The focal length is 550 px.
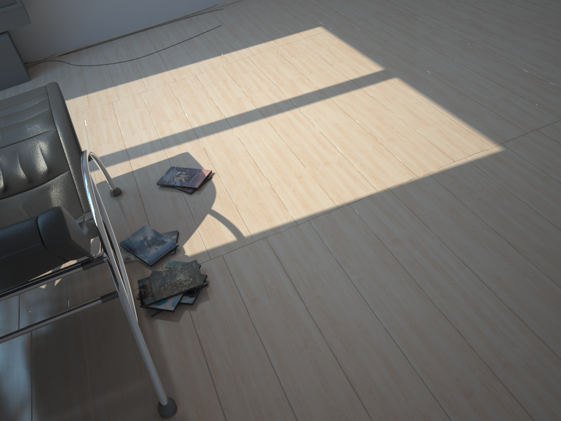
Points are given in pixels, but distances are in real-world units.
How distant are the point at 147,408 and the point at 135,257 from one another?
957 mm

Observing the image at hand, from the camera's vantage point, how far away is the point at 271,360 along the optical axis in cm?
233

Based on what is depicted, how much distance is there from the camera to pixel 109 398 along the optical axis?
234cm

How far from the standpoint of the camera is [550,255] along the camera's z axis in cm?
249

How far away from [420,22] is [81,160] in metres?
3.40

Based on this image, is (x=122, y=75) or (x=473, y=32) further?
(x=122, y=75)

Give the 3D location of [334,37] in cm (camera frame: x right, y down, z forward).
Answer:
(48, -154, 490)

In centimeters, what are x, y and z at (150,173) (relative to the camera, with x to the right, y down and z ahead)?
(-86, -24, 368)

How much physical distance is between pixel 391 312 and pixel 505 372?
1.71ft

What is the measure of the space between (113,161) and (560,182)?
2.85 meters

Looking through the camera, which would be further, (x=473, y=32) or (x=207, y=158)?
(x=473, y=32)

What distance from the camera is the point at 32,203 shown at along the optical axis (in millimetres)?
2810

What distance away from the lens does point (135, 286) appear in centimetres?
285

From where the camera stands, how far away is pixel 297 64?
15.1 ft

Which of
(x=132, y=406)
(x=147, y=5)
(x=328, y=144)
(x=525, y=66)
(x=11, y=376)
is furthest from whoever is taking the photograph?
(x=147, y=5)

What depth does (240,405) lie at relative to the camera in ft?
7.21

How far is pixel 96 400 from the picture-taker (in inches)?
92.4

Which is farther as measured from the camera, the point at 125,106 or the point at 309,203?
the point at 125,106

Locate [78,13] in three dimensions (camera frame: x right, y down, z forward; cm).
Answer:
(-209, -203, 571)

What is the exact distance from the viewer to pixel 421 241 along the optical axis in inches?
107

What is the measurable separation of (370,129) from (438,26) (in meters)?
1.68

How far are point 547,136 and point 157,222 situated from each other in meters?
2.33

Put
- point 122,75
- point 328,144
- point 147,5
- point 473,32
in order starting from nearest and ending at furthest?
point 328,144
point 473,32
point 122,75
point 147,5
